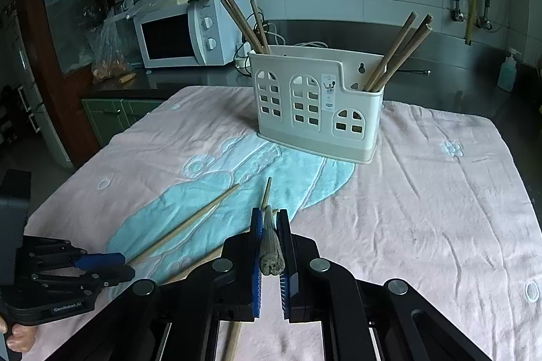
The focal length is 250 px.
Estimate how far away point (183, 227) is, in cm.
28.4
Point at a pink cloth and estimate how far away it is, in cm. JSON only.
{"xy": [428, 217], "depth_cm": 25.1}
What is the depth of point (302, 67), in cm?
31.1
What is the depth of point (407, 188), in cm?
29.4
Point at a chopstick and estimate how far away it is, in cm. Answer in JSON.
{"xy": [423, 31], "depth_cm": 18.6}
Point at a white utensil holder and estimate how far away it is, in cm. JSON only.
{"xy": [313, 107], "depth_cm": 33.8}
